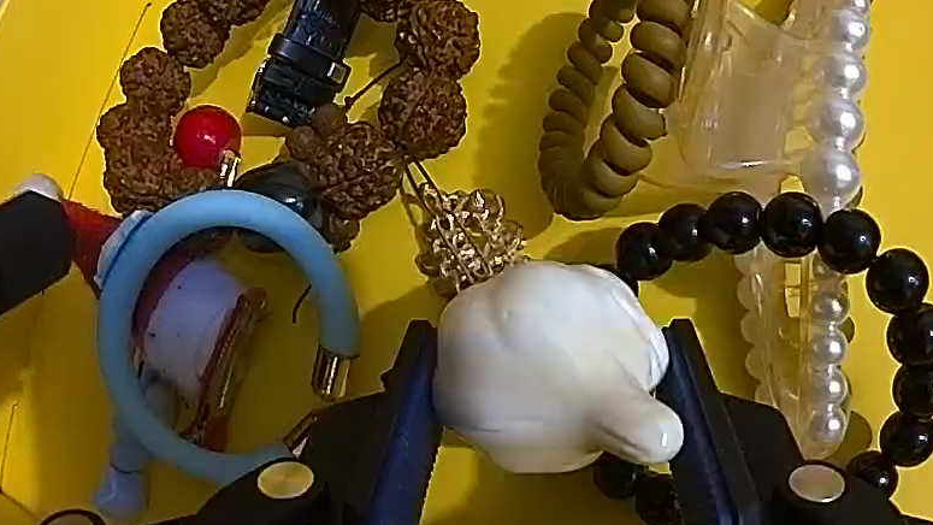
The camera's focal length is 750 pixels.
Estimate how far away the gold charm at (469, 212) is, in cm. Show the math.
Physical size ≈ 2.1 cm
Edge pixels: (416, 239), (500, 197)
Apparent size = √((500 - 416)² + (239 - 197)²) = 94 px
Distance = focal length · physical size / apparent size = 750 · 2.1 / 94 = 16.8 cm
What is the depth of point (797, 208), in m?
0.107
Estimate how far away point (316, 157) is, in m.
0.157
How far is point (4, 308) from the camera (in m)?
0.111
